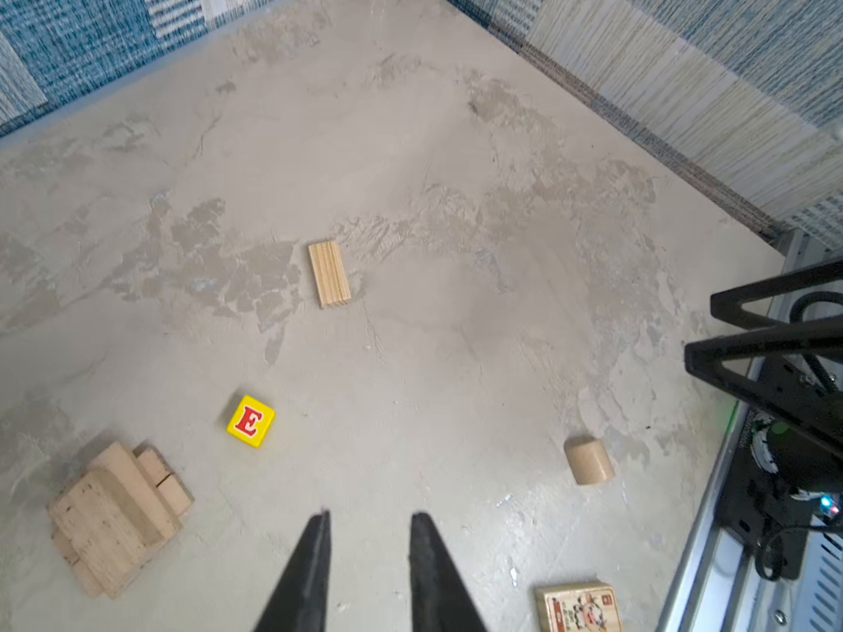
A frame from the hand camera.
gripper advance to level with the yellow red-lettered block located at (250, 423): 171 millimeters.
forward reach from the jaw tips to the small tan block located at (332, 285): 272 millimeters.
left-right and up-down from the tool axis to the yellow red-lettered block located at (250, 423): 94 millimeters to the left, then 156 millimeters down.
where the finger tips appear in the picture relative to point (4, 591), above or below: Above.
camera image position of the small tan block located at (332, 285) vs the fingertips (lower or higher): Higher.
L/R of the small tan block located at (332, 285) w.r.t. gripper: Left.
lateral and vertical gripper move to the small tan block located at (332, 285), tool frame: 33 millimeters to the left, then 95 millimeters down.
